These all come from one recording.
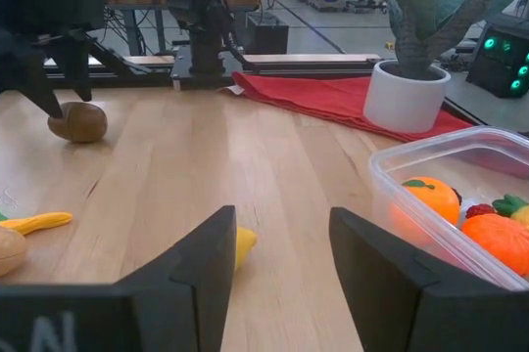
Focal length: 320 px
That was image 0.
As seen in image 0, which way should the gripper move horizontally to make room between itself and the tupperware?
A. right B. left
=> B.
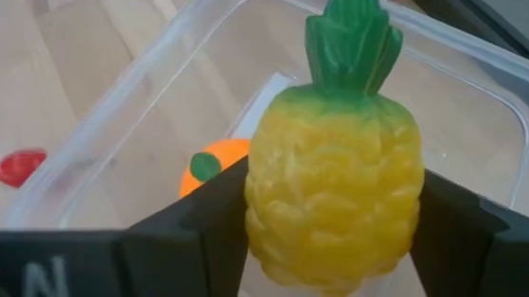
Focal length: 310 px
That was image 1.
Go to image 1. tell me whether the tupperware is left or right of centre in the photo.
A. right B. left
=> A.
